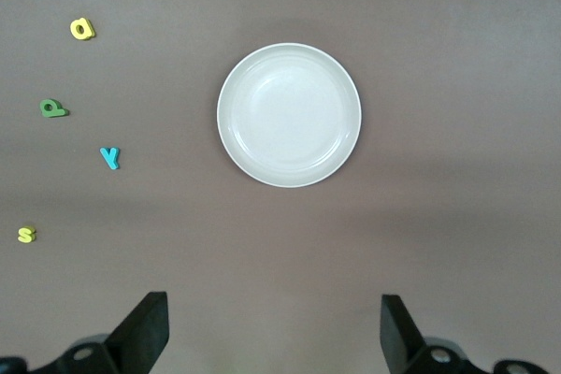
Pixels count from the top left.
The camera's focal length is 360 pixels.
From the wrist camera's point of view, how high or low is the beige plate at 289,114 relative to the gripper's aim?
98 mm up.
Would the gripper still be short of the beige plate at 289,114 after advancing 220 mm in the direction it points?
Yes.
